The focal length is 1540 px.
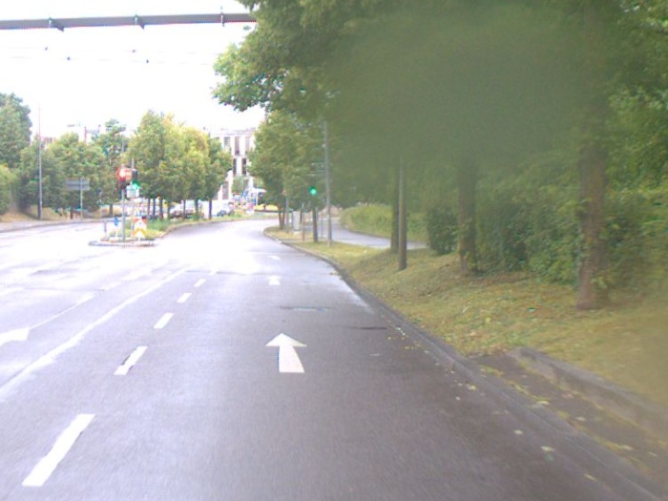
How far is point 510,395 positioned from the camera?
12.6 metres

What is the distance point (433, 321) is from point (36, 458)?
11.1 metres

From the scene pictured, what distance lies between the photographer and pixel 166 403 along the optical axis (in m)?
13.0

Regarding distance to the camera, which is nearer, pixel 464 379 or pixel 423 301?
pixel 464 379

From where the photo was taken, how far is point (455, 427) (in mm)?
11449

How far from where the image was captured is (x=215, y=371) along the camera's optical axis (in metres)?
15.6

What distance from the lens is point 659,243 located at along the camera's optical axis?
50.7ft

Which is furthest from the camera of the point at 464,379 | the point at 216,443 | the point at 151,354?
the point at 151,354

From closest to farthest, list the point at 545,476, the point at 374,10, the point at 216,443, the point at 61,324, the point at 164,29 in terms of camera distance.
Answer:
the point at 545,476
the point at 216,443
the point at 61,324
the point at 374,10
the point at 164,29

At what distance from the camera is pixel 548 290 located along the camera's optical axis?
2083 cm

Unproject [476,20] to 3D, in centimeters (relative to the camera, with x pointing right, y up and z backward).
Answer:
(212, 325, -2285)

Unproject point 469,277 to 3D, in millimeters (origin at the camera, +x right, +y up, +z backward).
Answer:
(2323, -431, -26385)

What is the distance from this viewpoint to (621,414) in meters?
10.8

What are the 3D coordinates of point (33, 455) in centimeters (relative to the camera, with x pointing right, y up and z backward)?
(-193, -126, -992)

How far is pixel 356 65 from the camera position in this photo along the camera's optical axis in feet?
87.3

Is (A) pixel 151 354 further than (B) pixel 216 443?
Yes

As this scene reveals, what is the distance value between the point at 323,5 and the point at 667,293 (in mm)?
9270

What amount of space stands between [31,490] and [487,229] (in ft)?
65.2

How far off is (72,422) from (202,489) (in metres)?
2.97

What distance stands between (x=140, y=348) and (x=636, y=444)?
29.8ft

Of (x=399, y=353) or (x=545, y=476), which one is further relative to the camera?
(x=399, y=353)

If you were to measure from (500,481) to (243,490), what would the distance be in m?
1.52

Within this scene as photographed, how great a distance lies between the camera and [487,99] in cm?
2330
